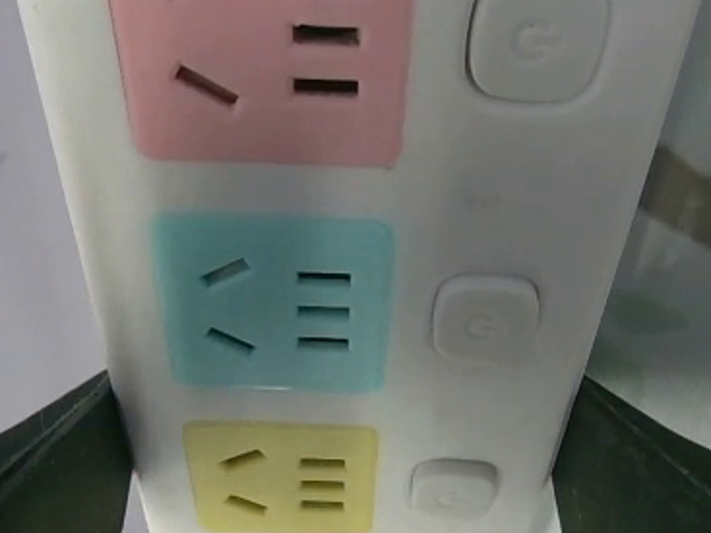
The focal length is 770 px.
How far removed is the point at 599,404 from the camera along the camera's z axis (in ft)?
0.401

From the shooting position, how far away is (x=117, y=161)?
9.2 centimetres

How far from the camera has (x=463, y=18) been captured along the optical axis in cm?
8.2

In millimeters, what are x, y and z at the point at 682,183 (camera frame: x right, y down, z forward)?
(52, -13, 121)

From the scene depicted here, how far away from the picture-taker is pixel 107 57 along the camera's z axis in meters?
0.085

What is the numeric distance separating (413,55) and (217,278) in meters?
0.039

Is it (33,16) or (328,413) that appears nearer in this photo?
(33,16)

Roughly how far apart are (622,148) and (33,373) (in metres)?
0.222

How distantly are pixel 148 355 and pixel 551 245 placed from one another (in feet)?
0.192

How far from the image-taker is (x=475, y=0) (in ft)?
0.264

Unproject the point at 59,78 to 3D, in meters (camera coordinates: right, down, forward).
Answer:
(-0.034, -0.021, 0.087)

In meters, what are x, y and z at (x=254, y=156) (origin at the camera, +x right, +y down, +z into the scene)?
(-0.012, -0.013, 0.091)

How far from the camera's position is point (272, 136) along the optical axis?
3.54 inches

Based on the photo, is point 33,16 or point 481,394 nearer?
point 33,16

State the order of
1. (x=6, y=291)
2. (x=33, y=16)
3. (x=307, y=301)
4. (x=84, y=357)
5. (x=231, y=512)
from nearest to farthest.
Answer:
1. (x=33, y=16)
2. (x=307, y=301)
3. (x=231, y=512)
4. (x=6, y=291)
5. (x=84, y=357)

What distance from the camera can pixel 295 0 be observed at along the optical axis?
8.1 centimetres

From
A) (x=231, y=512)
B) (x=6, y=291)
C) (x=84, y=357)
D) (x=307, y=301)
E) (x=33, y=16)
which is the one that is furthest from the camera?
(x=84, y=357)

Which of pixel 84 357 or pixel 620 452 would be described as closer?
pixel 620 452

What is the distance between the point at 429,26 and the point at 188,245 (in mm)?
41

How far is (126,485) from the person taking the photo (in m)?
0.134

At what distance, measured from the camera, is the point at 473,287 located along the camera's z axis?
0.336 feet

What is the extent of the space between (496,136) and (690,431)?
0.085 metres

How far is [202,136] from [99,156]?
0.043ft
